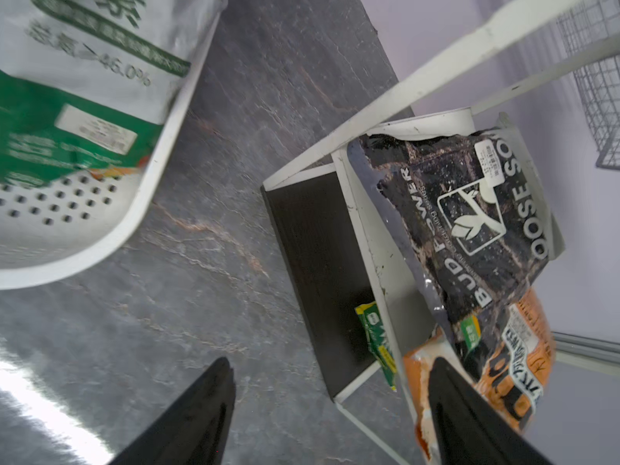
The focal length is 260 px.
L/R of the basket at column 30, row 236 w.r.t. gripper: left
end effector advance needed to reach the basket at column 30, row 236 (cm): 13
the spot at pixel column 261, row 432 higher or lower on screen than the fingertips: lower
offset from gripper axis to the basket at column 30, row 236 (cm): 26 to the left / 2 down
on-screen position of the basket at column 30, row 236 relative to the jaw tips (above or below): above
